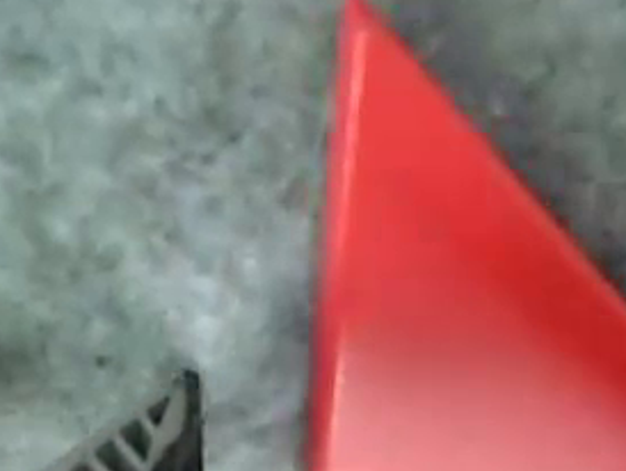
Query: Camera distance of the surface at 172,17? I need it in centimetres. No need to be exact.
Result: 10 centimetres.
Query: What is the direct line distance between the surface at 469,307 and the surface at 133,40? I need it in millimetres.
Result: 42 millimetres.
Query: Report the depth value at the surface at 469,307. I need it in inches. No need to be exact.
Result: 4 inches.
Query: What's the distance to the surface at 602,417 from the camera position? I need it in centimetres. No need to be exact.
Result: 11 centimetres.
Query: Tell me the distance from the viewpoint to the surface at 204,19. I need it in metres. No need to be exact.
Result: 0.10 metres.
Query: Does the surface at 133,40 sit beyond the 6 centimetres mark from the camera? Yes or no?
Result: Yes.
